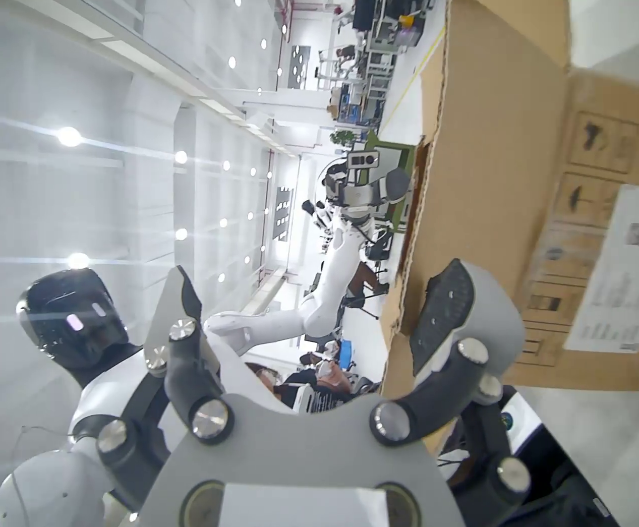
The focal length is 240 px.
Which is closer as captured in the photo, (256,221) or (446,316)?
(446,316)

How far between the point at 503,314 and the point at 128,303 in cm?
476.6

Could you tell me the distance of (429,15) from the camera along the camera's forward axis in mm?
3254

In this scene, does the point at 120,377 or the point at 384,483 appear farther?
the point at 120,377

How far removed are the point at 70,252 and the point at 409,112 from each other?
4.991 m

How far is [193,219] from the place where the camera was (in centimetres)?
489.8

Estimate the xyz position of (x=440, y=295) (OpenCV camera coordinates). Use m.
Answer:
(0.044, 0.012, 0.090)

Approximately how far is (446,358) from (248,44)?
7.628 m

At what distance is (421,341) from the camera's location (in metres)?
0.090

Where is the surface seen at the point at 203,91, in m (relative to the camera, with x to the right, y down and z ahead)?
(-2.127, -3.116, 4.075)

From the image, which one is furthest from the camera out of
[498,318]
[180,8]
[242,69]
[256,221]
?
[256,221]

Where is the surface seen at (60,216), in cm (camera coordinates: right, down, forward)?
(-305.6, -55.0, 253.2)

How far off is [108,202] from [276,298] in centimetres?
465.5

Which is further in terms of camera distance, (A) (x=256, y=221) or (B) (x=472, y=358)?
(A) (x=256, y=221)

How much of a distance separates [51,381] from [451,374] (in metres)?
4.084

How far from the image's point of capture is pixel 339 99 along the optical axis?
18.104ft

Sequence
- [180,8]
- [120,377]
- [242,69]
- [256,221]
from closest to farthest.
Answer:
[120,377]
[180,8]
[242,69]
[256,221]

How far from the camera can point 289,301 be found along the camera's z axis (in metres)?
7.050

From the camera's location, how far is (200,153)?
4800 millimetres

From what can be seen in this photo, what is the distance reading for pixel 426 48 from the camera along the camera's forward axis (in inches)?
126.26

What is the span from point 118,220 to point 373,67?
5.823m

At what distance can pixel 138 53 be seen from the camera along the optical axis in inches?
106.75

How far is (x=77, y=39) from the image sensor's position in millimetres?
2109
